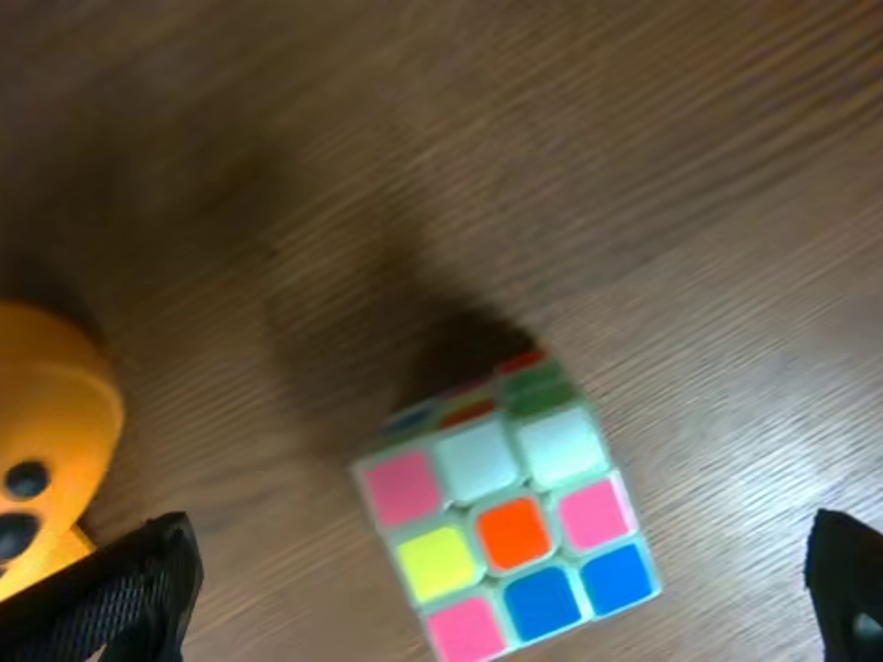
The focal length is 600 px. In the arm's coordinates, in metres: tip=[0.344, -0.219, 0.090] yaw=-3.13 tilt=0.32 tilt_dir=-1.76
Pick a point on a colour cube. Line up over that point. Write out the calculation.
Colour cube: at (495, 495)
Where the gripper would land: (476, 464)
Gap right in the image ≈ 0.004 m
Gap up in the image ≈ -0.007 m
Image right, in the arm's axes = (cos(yaw), sin(yaw)) = (cos(-3.13), sin(-3.13)) = (-1.000, -0.012)
Image up, in the arm's axes = (-sin(yaw), cos(yaw)) = (0.012, -1.000)
Move = gap right * image right + gap up * image up = 0.004 * (-1.000, -0.012) + (-0.007) * (0.012, -1.000) = (-0.004, 0.007) m
New position = tip + move = (0.344, -0.219) + (-0.004, 0.007) = (0.340, -0.212) m
Length of the move = sqrt((-0.004)^2 + 0.007^2) = 0.008 m
Lined up to begin with (within 0.02 m)? 0.008 < 0.02, so yes
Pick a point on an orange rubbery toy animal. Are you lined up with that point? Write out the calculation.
Orange rubbery toy animal: at (11, 398)
Where the gripper would land: (476, 464)
Gap right in the image ≈ -0.110 m
Gap up in the image ≈ 0.013 m
Image right, in the arm's axes = (cos(yaw), sin(yaw)) = (cos(-3.13), sin(-3.13)) = (-1.000, -0.012)
Image up, in the arm's axes = (-sin(yaw), cos(yaw)) = (0.012, -1.000)
Move = gap right * image right + gap up * image up = -0.110 * (-1.000, -0.012) + 0.013 * (0.012, -1.000) = (0.110, -0.012) m
New position = tip + move = (0.344, -0.219) + (0.110, -0.012) = (0.454, -0.231) m
Length of the move = sqrt(0.110^2 + (-0.012)^2) = 0.111 m
Lined up (within 0.02 m)? 0.111 >= 0.02, so no
